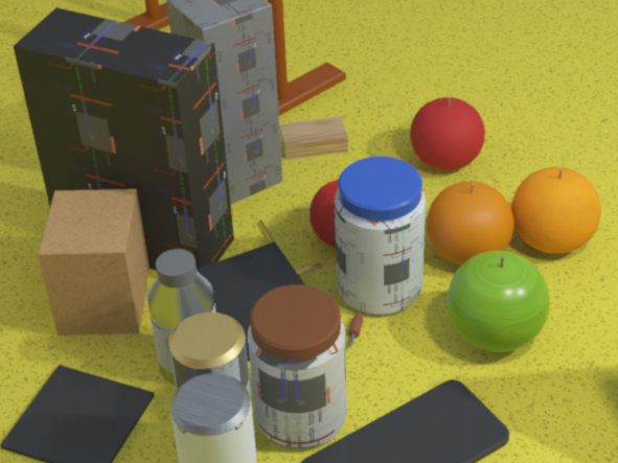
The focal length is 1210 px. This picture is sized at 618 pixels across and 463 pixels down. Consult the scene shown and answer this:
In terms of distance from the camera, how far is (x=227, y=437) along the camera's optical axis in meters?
0.791

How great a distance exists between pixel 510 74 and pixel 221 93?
38.0 centimetres

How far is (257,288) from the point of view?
103.8cm

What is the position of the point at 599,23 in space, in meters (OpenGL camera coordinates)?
(0.333, 0.239, -1.374)

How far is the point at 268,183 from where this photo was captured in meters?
1.169

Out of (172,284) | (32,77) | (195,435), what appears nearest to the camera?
(195,435)

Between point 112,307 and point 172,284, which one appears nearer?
point 172,284

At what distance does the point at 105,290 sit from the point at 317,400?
21.5 centimetres

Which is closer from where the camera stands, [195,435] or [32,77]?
[195,435]

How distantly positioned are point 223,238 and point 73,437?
0.776 feet

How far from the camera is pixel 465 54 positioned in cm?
133.5

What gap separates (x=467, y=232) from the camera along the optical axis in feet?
3.395

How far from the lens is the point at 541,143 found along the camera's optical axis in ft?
3.975

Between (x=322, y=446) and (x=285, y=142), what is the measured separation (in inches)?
14.31

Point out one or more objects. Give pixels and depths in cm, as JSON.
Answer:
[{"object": "tile", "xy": [78, 421], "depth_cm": 96.0}, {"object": "jar", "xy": [380, 234], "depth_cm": 97.3}, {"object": "can", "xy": [216, 446], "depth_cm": 79.4}, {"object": "box", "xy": [239, 76], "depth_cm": 107.3}]

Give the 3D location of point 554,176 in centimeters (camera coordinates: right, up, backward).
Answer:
(21.6, 4.9, -105.8)

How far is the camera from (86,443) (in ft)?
3.094

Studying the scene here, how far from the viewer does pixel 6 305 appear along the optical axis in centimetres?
106.6
